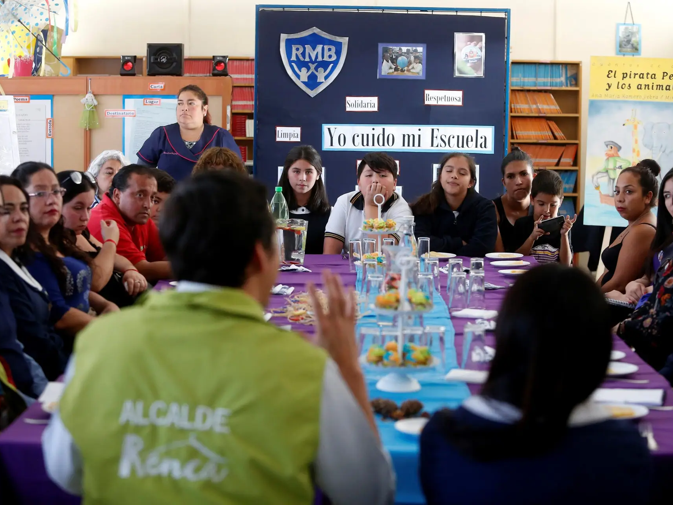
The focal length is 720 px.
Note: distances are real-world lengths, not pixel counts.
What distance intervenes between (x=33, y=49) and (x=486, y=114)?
4268 millimetres

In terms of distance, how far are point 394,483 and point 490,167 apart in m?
5.02

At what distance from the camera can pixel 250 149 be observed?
790cm

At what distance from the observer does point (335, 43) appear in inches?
233

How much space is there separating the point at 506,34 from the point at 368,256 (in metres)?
3.61

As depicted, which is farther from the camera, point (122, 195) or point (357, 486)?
point (122, 195)

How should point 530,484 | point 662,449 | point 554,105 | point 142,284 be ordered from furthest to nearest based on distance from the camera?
point 554,105, point 142,284, point 662,449, point 530,484

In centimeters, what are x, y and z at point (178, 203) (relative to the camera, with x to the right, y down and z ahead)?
(-24, -8, 111)

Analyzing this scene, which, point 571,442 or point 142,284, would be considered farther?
point 142,284

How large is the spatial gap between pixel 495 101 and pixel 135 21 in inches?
172

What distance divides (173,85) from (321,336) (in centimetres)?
558

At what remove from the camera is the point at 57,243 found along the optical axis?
270cm

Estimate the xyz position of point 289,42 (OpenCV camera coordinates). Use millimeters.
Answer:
(-390, -1727, 5928)

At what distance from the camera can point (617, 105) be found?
6.78 metres

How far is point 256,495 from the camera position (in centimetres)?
101

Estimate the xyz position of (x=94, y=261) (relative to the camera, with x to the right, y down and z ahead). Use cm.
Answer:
(-100, 4, 297)

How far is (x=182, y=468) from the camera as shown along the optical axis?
3.32 ft

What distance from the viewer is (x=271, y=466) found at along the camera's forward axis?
3.31ft

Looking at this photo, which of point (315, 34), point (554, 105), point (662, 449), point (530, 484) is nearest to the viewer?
point (530, 484)

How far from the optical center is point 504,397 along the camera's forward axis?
1.06 m

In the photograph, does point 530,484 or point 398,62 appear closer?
point 530,484

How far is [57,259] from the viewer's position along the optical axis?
243 cm

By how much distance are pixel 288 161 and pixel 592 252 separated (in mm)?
1959
